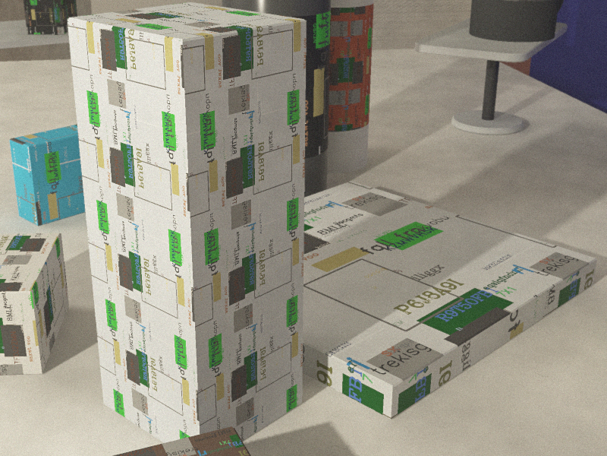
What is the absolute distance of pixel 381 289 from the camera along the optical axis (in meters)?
0.524

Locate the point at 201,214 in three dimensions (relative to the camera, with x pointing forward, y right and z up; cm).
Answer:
(35.2, -4.2, 0.5)

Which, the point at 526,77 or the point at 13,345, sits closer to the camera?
the point at 13,345

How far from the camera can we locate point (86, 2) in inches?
200.78

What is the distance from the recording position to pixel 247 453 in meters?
0.352

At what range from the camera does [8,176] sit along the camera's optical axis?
0.771 m

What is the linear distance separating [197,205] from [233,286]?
0.048 meters

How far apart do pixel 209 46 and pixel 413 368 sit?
0.203 meters

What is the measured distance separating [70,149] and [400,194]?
0.912ft

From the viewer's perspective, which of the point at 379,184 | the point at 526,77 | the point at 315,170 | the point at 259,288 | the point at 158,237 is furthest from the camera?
the point at 526,77

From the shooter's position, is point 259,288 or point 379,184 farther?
point 379,184

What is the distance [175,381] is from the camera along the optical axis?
1.278 ft

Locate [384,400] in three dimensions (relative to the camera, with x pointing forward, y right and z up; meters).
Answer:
(0.431, 0.041, -0.088)

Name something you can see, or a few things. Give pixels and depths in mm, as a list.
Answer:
- box (416, 292): 519 mm

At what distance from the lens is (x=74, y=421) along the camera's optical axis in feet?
1.406

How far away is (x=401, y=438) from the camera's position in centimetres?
41.8

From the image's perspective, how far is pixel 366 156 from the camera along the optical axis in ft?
2.652

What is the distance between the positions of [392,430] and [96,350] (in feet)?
0.591
